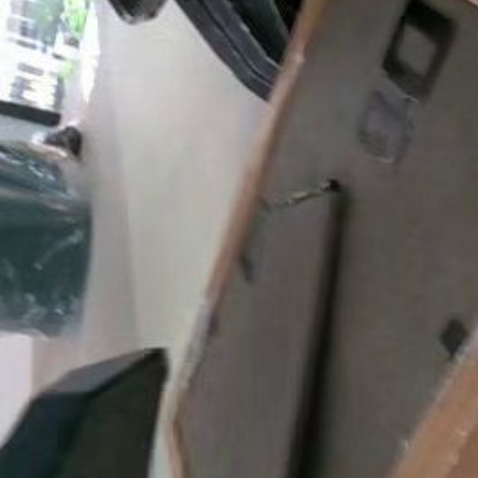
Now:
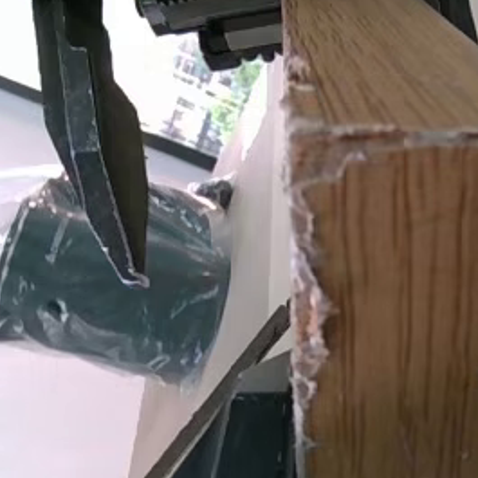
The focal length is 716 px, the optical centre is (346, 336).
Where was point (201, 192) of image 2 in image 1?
[48, 141]
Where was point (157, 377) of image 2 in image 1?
[38, 332]
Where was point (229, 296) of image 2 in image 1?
[94, 239]
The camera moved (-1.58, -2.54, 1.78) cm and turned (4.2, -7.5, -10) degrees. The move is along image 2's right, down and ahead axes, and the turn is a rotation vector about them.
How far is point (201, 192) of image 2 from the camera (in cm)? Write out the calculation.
In image 1: (48, 141)
Lens distortion: small
Corrected for the turn = (48, 141) rotated by (-4.2, 7.5, 10) degrees = (188, 165)
Disparity in y = 165 - 192 = -27 px
Pixels from centre = 165 - 336 = -171 px
Depth = (focal length * move down - pixels from centre * move ahead) / disparity = (716 * (-2.54) - (-171) * 1.78) / (-27) = (-1818.64 - (-304.38)) / (-27) = -1514.26 / (-27) = 56.1 cm
